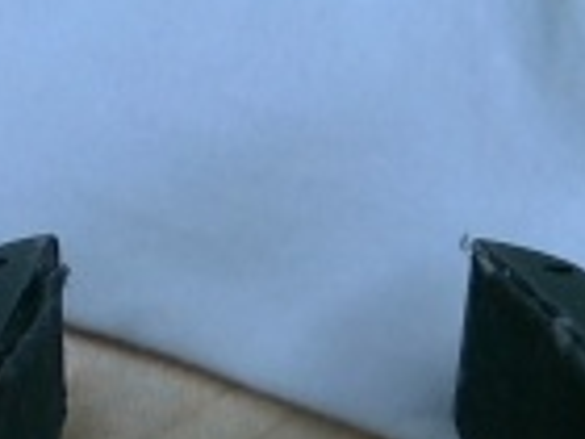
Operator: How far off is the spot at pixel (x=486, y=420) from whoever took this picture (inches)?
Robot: About 3.5 inches from the camera.
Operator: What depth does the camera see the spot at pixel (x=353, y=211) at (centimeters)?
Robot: It's about 12.7 centimeters away.
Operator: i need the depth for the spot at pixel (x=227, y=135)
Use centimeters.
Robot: It's roughly 13.1 centimeters from the lens.
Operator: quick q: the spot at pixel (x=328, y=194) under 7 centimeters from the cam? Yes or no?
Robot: No.
